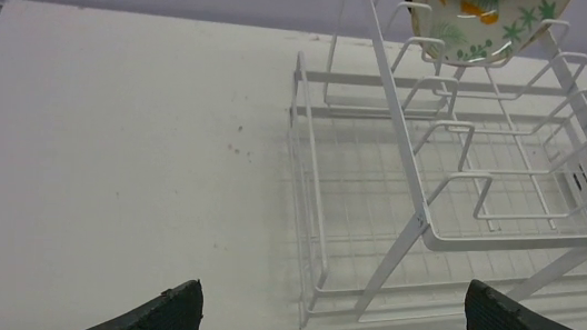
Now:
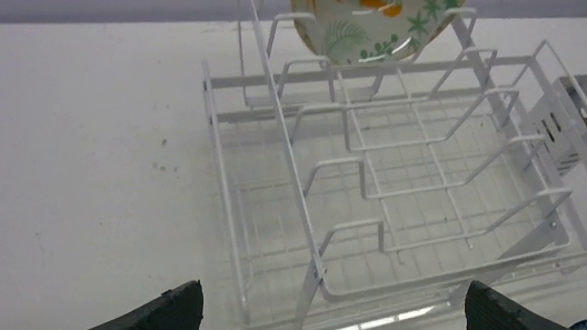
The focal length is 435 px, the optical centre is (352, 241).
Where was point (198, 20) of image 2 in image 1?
[280, 28]
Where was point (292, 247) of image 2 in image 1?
[351, 238]
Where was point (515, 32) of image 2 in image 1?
hidden
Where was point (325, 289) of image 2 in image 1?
[431, 235]
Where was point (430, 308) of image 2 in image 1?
hidden
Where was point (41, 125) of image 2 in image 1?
[132, 99]
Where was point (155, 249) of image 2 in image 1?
[223, 222]
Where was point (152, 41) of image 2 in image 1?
[238, 40]
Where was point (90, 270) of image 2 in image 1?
[162, 232]
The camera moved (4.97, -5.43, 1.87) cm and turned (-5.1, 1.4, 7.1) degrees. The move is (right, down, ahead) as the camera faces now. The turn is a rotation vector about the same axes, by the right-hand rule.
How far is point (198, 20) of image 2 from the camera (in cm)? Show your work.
Same point in image 1: (280, 28)
Lens distortion: small
Without the rotation = (280, 28) rotated by (5.1, -1.4, -7.1) degrees = (236, -11)
Shift in x = 236 - 198 = 38 px
Pixels from centre = 236 - 352 = -116 px
Depth = (focal length × move right - pixels from centre × move ahead) / shift = (435 × 4.97 - (-116) × 1.87) / 38 = (2161.95 - (-216.92)) / 38 = 2378.87 / 38 = 62.6 cm
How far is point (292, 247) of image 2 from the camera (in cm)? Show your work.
Same point in image 1: (351, 238)
Lens distortion: small
Without the rotation = (351, 238) rotated by (5.1, -1.4, -7.1) degrees = (338, 200)
Shift in y = 200 - 247 = -47 px
Pixels from centre = 200 - 241 = -41 px
Depth = (focal length × move down - pixels from centre × move ahead) / shift = (435 × (-5.43) - (-41) × 1.87) / (-47) = (-2362.05 - (-76.67)) / (-47) = -2285.38 / (-47) = 48.6 cm
